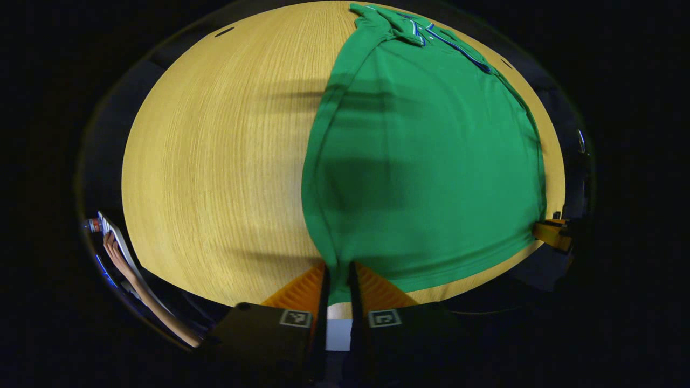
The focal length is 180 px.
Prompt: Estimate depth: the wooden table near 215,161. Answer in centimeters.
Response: approximately 11.7 cm

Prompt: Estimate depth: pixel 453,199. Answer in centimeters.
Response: approximately 13.6 cm

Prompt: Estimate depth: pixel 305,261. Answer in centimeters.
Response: approximately 13.4 cm

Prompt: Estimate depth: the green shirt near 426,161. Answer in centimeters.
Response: approximately 13.0 cm

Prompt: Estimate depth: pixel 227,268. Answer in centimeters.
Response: approximately 12.6 cm

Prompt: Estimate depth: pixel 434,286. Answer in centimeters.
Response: approximately 14.6 cm

